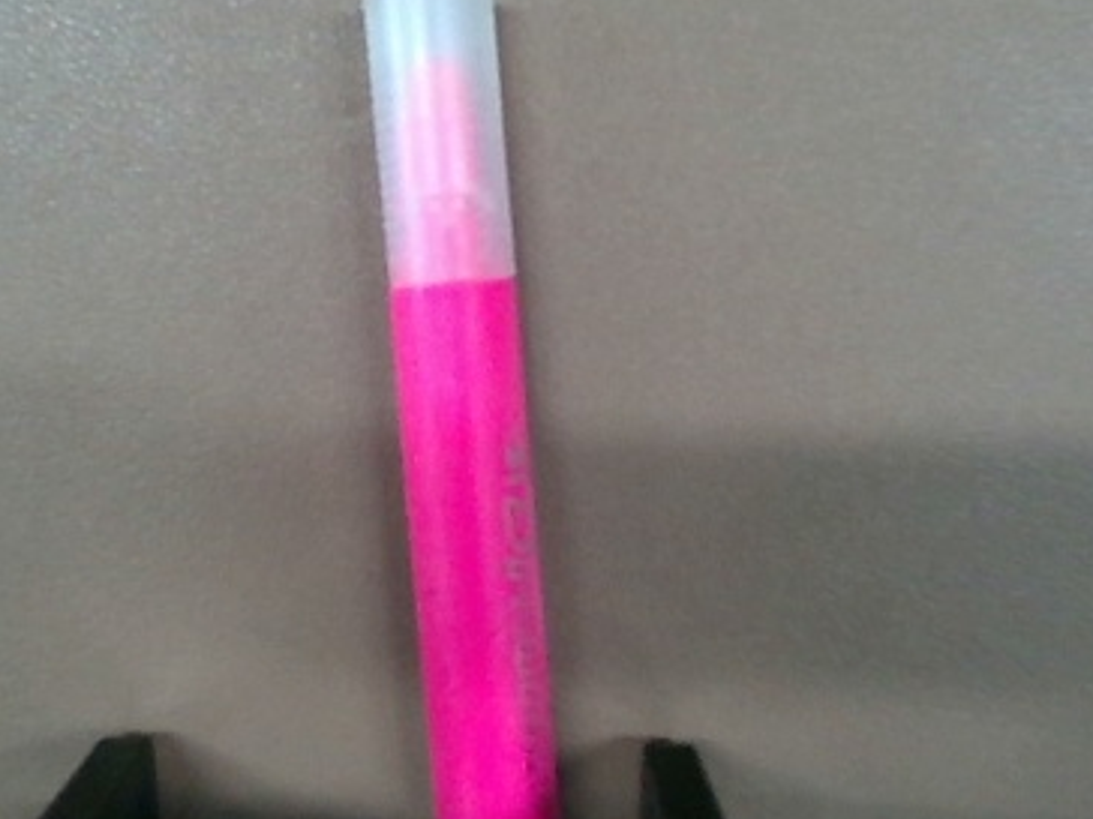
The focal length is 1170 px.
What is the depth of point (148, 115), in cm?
14.3
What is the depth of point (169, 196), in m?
0.144
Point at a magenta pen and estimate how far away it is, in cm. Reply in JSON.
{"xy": [427, 19], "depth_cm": 13.3}
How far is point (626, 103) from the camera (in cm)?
14.3
